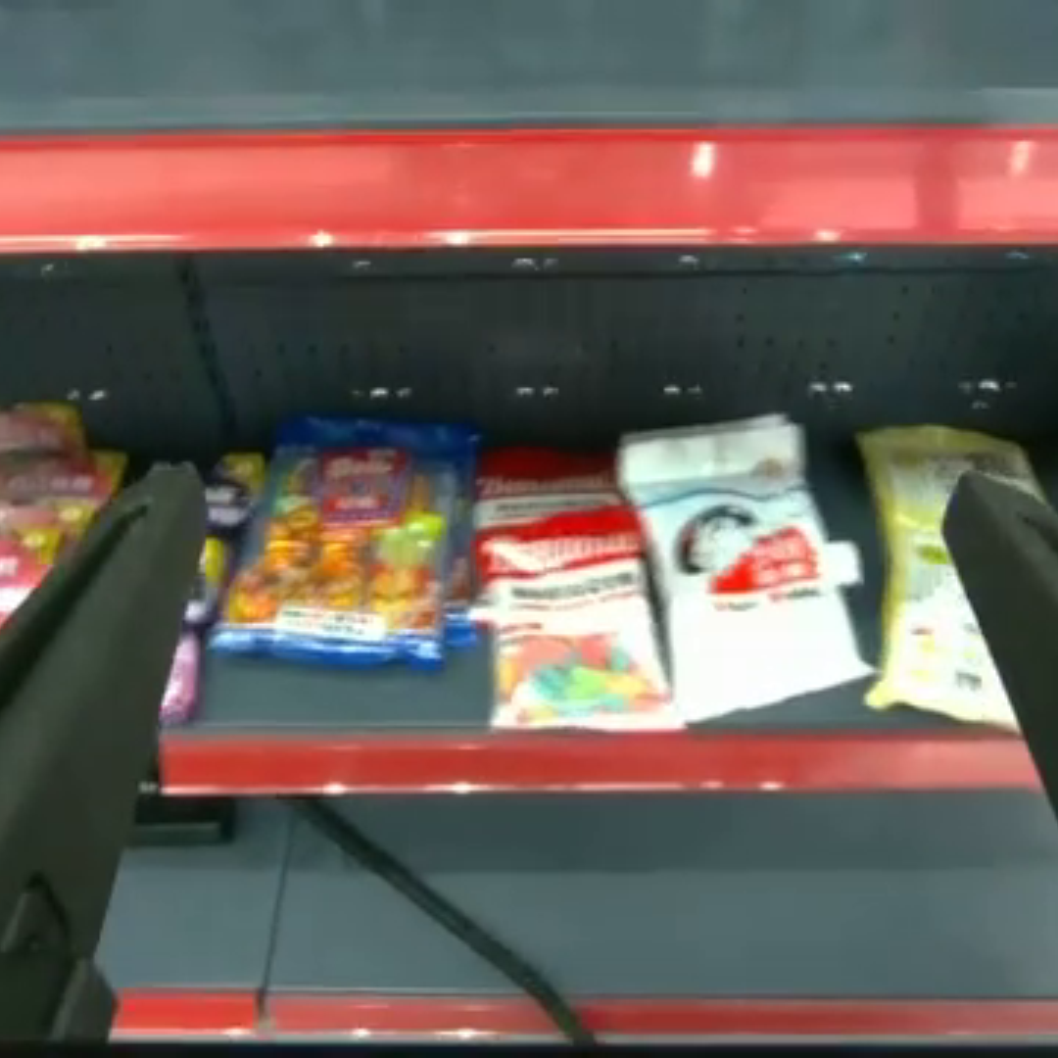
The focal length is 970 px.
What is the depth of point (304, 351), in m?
0.758
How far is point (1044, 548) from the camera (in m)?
0.108
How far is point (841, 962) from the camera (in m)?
0.920
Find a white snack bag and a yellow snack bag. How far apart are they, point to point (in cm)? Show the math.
White snack bag: at (750, 562), depth: about 67.9 cm
Yellow snack bag: at (938, 677), depth: about 64.0 cm
Difference in the image plane: about 13.8 cm
Depth difference = 67.9 - 64.0 = 3.9 cm
Straight-line distance = sqrt(difference in the image plane^2 + depth difference^2) = sqrt(13.8^2 + 3.9^2) = 14.3 cm
